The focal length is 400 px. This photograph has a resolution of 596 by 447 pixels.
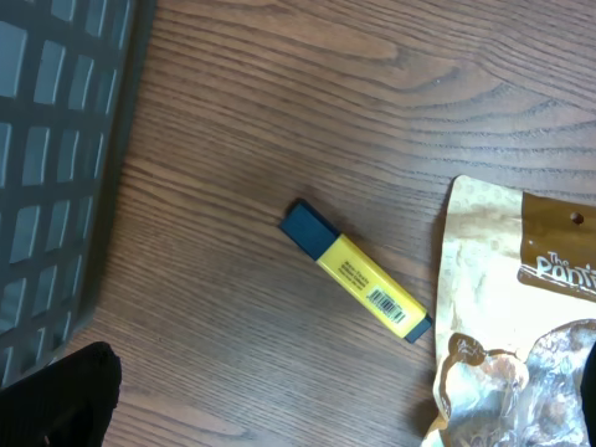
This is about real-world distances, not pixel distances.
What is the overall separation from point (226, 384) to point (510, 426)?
0.193 metres

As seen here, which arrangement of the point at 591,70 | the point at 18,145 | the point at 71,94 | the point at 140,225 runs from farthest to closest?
1. the point at 140,225
2. the point at 591,70
3. the point at 71,94
4. the point at 18,145

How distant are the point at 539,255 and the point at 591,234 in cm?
4.1

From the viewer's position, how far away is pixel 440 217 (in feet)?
0.829

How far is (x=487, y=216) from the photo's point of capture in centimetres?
23.4

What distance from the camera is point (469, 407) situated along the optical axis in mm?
248

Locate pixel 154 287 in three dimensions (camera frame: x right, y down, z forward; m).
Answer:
(-0.100, 0.045, 0.294)

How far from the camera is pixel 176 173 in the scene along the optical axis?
0.279 meters

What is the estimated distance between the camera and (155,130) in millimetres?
278

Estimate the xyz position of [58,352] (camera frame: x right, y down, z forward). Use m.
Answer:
(-0.145, 0.078, 0.257)

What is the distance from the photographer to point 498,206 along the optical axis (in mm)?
238

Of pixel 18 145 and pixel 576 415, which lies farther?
pixel 576 415

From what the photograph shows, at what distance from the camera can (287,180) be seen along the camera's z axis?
0.875 feet

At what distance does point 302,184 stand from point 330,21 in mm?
103

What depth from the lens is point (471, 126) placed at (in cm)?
24.2

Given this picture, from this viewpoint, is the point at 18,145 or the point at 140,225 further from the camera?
the point at 140,225

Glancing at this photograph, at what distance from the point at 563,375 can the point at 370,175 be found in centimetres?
16.8

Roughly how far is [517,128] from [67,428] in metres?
0.258

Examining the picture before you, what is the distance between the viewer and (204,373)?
29.7 cm

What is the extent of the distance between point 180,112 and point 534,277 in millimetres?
241

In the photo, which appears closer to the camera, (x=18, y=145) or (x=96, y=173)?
(x=18, y=145)

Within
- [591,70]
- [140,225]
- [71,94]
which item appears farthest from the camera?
[140,225]

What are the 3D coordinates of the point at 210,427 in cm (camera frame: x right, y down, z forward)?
(-6.4, 15.1, 30.2)
